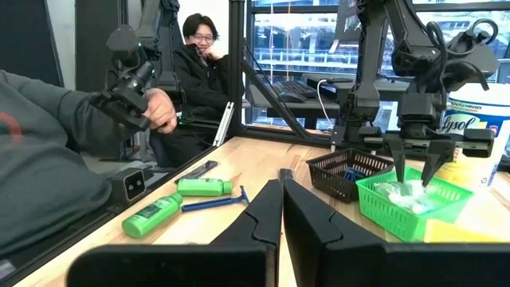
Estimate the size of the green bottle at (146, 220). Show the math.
True size ≈ 9.6 cm
Endpoints: (126, 233), (182, 198)
Size in pixels = √((182 - 126)² + (233 - 198)²) = 66 px
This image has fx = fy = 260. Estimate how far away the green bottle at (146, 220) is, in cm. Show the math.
Distance = focal length · true size / size in pixels = 260 · 9.6 / 66 = 37.8 cm
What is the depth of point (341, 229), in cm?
6.3
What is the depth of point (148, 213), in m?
0.373
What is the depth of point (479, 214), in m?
0.449
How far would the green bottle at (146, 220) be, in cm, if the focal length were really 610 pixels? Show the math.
Distance = focal length · true size / size in pixels = 610 · 9.6 / 66 = 88.7 cm
